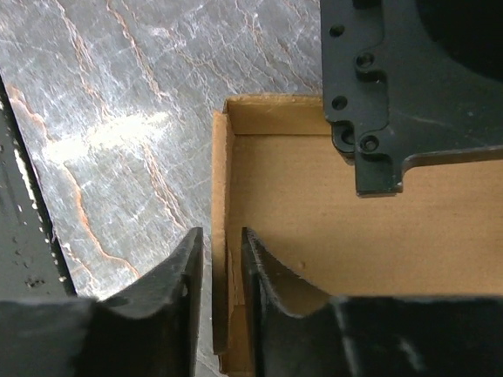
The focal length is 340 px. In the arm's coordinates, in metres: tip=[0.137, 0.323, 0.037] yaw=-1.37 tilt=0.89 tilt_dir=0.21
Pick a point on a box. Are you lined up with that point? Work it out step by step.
Box: at (431, 238)
Where the gripper would land if it went straight down: (220, 237)
Gap right in the image ≈ 0.109 m
Gap up in the image ≈ -0.006 m
Image right, in the arm's axes = (cos(yaw), sin(yaw)) = (cos(-1.37), sin(-1.37)) = (0.199, -0.980)
Image up, in the arm's axes = (-sin(yaw), cos(yaw)) = (0.980, 0.199)
Move = gap right · image right + gap up · image up = 0.109 · (0.199, -0.980) + (-0.006) · (0.980, 0.199) = (0.016, -0.108) m
New position = tip + move = (0.137, 0.323) + (0.016, -0.108) = (0.153, 0.215) m
Distance to move = √(0.016² + (-0.108)²) = 0.109 m
Lined up (within 0.02 m)? 0.109 ≥ 0.02, so no
